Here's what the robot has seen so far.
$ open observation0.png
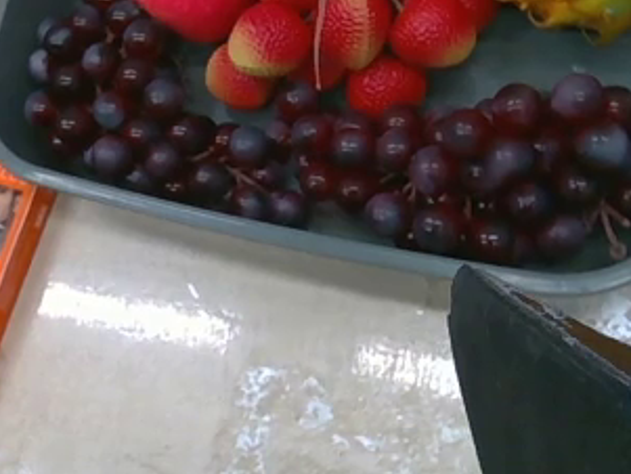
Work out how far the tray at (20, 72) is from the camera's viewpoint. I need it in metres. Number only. 0.431
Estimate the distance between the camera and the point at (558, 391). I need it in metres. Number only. 0.108
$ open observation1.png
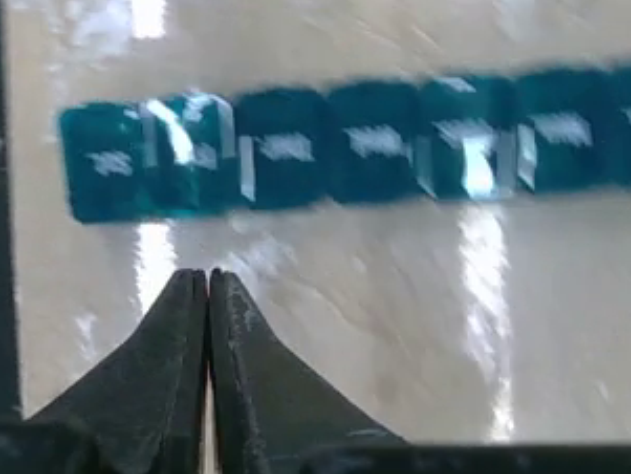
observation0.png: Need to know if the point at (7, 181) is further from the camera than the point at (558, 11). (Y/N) Y
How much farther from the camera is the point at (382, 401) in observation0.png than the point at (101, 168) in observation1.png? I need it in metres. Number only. 0.132
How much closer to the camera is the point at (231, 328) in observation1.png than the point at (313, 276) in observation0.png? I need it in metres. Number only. 0.305
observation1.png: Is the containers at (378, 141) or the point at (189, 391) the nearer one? point at (189, 391)
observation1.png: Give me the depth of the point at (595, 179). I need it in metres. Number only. 0.263
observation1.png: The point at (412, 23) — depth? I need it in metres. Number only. 0.288
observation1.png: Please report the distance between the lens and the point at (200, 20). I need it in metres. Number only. 0.291
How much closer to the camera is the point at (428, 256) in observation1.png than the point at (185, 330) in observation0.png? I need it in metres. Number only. 0.135
